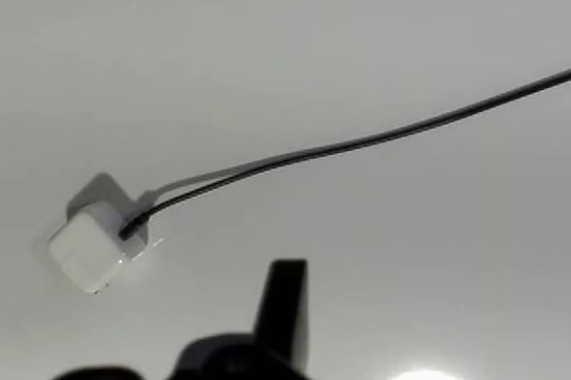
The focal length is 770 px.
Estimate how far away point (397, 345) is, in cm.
49.2
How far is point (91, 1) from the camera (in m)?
0.47
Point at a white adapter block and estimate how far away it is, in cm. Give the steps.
Position in the image: (88, 250)
Edges: (66, 275), (122, 219)
Size in pixels = sqrt((122 - 66)^2 + (275 - 219)^2) = 79 px
True size: about 5.2 cm
Distance from the camera = focal length * true size / size in pixels = 770 * 5.2 / 79 = 50.7 cm
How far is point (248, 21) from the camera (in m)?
0.45
